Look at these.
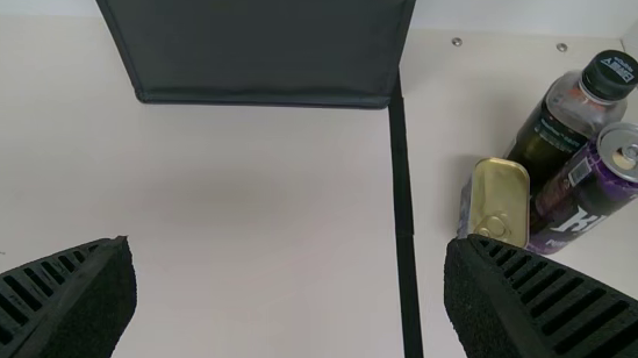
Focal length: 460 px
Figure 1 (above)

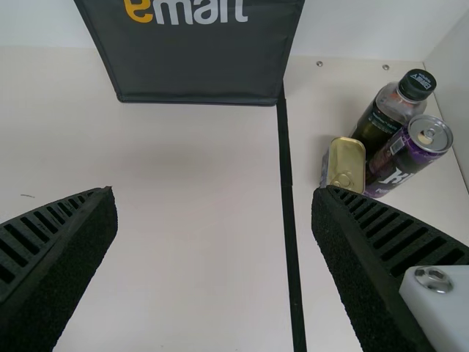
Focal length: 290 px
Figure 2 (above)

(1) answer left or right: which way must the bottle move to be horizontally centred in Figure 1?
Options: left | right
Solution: left
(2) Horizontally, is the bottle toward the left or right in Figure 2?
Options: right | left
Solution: right
